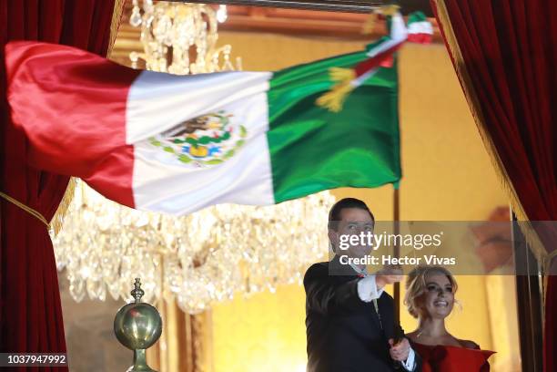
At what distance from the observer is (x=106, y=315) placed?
47.4ft

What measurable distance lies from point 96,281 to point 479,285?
316 cm

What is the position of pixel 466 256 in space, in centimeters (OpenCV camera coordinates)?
(135, 51, 1468)

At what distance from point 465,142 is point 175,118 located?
7862 millimetres

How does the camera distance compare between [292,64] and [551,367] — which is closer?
[551,367]

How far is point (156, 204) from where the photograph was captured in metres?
8.00

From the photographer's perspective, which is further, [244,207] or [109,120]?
[244,207]

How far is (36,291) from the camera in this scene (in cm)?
823

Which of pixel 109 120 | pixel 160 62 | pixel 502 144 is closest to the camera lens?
pixel 109 120

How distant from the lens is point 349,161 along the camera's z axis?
8109 mm

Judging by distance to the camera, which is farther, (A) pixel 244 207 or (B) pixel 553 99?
(A) pixel 244 207

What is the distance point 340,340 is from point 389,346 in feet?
0.77

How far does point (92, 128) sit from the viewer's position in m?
7.97

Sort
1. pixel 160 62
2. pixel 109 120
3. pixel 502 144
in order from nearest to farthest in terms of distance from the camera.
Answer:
pixel 109 120, pixel 502 144, pixel 160 62

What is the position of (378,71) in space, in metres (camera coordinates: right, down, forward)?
(0.40, -0.46, 8.23)

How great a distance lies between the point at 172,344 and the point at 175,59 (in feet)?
7.46

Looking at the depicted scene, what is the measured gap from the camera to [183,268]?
13750mm

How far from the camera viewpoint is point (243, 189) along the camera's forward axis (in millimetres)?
8211

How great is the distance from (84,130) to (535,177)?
8.56 ft

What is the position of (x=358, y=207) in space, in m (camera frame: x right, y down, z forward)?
(0.34, 0.09, 8.66)

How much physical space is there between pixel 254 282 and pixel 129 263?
1290mm

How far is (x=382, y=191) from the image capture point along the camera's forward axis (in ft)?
50.5

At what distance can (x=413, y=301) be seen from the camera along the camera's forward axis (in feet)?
30.6
